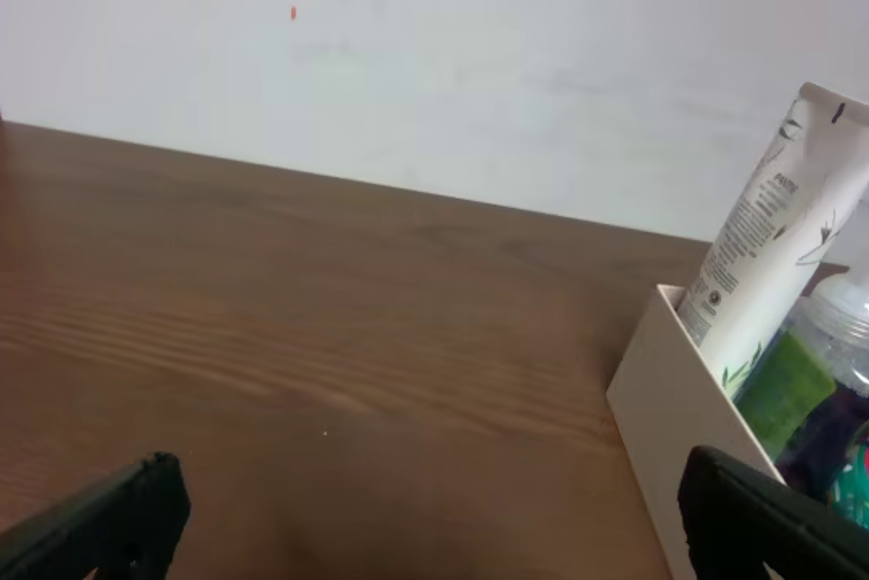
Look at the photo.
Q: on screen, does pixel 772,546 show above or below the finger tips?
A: Below.
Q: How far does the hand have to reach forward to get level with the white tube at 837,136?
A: About 15.7 cm.
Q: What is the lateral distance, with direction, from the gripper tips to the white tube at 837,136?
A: Right: 17.8 cm.
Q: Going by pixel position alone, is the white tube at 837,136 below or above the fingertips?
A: Above.
